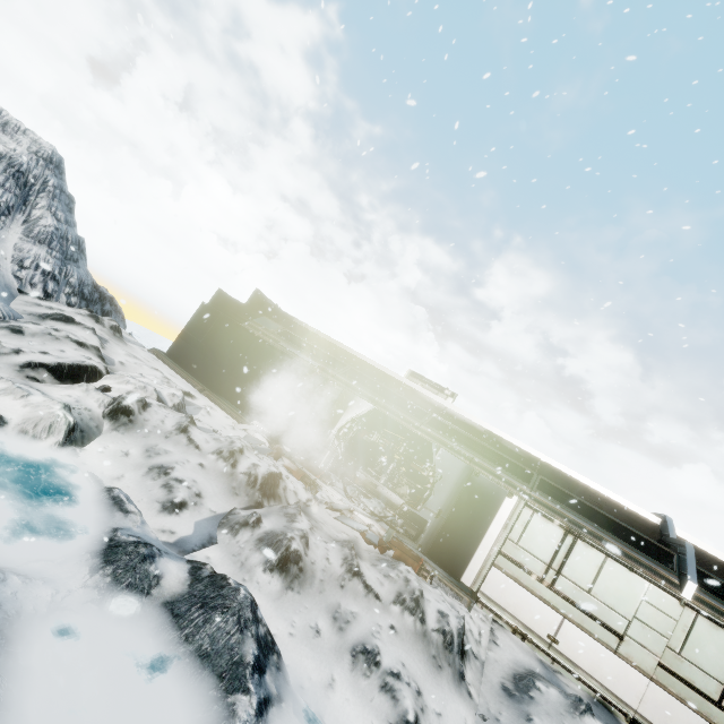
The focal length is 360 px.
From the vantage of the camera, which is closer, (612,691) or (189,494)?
(189,494)

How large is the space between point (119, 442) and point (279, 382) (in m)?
6.19

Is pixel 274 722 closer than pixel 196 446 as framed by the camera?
Yes

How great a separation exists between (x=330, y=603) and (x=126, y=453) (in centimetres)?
486

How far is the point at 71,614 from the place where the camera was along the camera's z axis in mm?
4023

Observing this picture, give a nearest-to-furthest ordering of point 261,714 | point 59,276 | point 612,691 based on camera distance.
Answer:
point 261,714 → point 612,691 → point 59,276

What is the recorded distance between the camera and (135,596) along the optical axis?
4.52 m

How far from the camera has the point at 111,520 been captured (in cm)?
559

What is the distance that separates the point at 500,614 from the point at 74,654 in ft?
29.2

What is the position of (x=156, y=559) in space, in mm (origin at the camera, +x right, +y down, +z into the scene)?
(-2838, 2729, 5004)

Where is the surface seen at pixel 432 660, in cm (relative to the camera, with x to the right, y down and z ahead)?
(120, 506, 615)

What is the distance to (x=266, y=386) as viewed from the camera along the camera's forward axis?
43.8 ft

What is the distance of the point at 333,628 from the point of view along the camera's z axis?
5.77 metres

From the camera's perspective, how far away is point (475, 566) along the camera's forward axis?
9609 millimetres

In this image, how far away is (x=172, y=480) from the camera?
22.6 feet

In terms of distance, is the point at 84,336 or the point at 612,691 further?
the point at 84,336

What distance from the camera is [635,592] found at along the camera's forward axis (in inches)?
329

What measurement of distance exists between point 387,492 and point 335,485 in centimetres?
671

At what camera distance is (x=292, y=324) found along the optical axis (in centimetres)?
1723

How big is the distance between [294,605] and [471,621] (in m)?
4.48

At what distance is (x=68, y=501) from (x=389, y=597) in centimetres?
570

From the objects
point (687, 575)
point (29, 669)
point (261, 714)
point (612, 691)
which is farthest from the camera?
point (687, 575)

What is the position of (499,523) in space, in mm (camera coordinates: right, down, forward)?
(3705, 4345, 9758)
